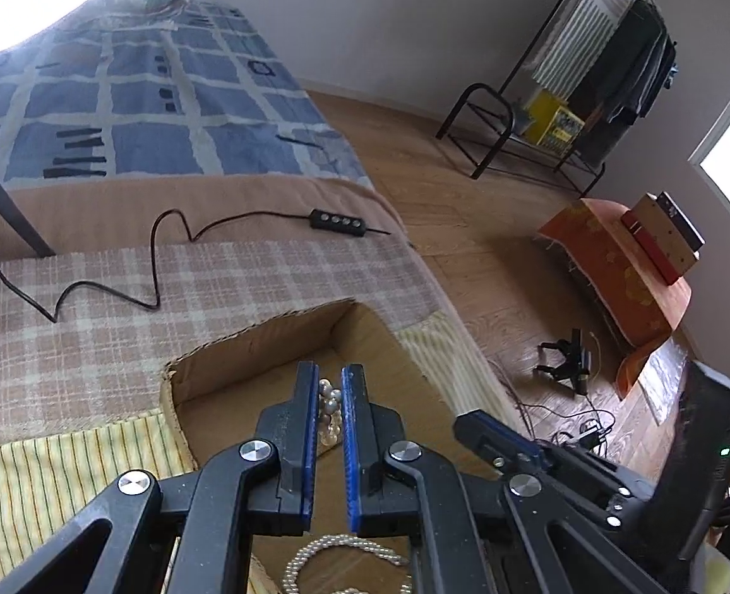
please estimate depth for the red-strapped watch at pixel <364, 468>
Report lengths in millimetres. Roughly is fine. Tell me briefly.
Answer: No red-strapped watch in view, so I can't say.
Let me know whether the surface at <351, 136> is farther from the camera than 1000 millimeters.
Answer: yes
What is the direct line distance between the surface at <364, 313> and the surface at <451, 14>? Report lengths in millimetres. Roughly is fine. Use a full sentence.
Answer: A straight line from the surface at <364, 313> to the surface at <451, 14> would be 1781 millimeters long.
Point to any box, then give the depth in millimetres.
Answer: <257, 342>, 262 millimeters
